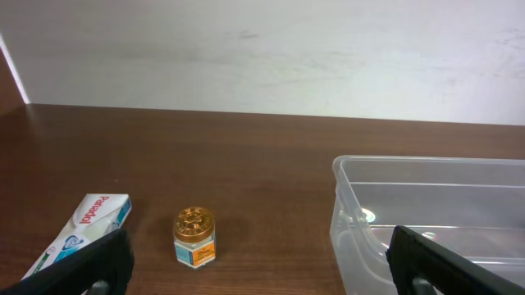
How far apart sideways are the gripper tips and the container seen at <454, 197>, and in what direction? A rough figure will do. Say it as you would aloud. Two hundred twenty-four millimetres right
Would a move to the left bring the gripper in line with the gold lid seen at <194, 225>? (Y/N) Y
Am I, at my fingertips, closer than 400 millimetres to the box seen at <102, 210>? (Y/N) Y
